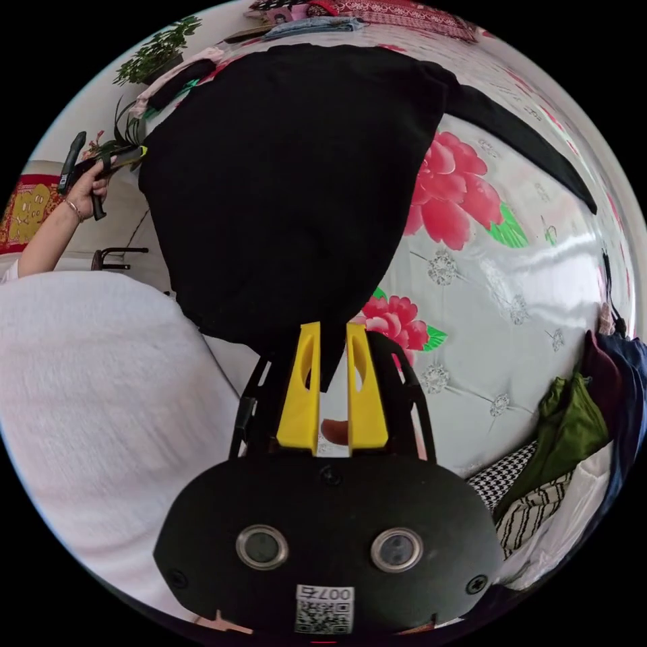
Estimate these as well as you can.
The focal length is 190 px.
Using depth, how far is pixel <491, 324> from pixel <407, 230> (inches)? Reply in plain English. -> My estimate is 5.5 inches.
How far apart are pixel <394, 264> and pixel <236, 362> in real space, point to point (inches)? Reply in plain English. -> I get 8.2 inches.
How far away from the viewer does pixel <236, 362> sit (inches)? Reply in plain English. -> I'd estimate 8.4 inches.
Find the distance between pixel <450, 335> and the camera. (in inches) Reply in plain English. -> Roughly 6.7 inches.
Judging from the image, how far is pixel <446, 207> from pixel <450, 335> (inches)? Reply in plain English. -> About 5.5 inches, straight-line.
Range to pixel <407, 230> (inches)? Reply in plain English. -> The depth is 6.5 inches.
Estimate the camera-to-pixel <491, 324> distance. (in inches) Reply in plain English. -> I'd say 6.3 inches.
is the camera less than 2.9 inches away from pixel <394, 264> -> no
